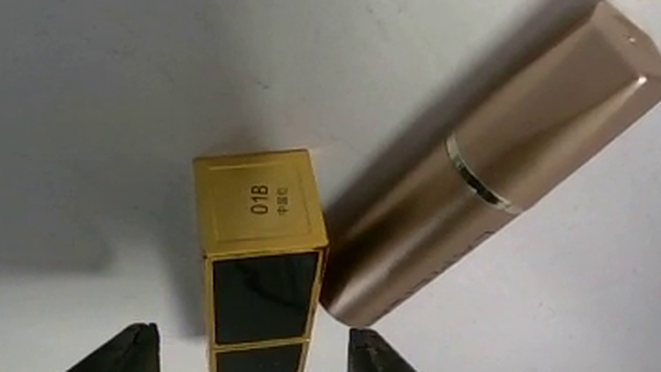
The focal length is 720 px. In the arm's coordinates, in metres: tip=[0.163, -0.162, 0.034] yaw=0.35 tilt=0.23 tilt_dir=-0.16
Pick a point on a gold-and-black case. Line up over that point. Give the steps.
Gold-and-black case: pixel (257, 283)
Going straight down, the gripper lands at: (250, 342)
Offset right in the image ≈ 0.002 m
Offset up in the image ≈ 0.022 m
Image right, in the arm's axes = (cos(yaw), sin(yaw)) = (cos(0.35), sin(0.35)) = (0.939, 0.343)
Image up, in the arm's axes = (-sin(yaw), cos(yaw)) = (-0.343, 0.939)
Move = offset right × image right + offset up × image up = 0.002 × (0.939, 0.343) + 0.022 × (-0.343, 0.939) = (-0.006, 0.021) m
Target = tip + move = (0.163, -0.162) + (-0.006, 0.021) = (0.157, -0.141) m
Distance to move = √((-0.006)² + 0.021²) = 0.022 m
Lined up before moving (within 0.02 m)? 0.022 ≥ 0.02, so no
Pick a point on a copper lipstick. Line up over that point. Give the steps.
Copper lipstick: pixel (490, 165)
Going straight down, the gripper lands at: (250, 342)
Offset right in the image ≈ 0.044 m
Offset up in the image ≈ 0.039 m
Image right, in the arm's axes = (cos(yaw), sin(yaw)) = (cos(0.35), sin(0.35)) = (0.939, 0.343)
Image up, in the arm's axes = (-sin(yaw), cos(yaw)) = (-0.343, 0.939)
Move = offset right × image right + offset up × image up = 0.044 × (0.939, 0.343) + 0.039 × (-0.343, 0.939) = (0.028, 0.052) m
Target = tip + move = (0.163, -0.162) + (0.028, 0.052) = (0.191, -0.110) m
Distance to move = √(0.028² + 0.052²) = 0.059 m
Lined up before moving (within 0.02 m)? 0.059 ≥ 0.02, so no
